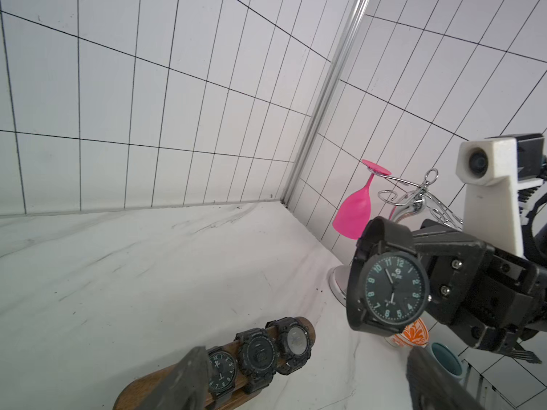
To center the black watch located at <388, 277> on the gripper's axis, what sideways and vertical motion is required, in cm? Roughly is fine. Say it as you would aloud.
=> Right: five centimetres, up: zero centimetres.
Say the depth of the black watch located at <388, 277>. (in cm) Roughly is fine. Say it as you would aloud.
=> Thirteen centimetres.
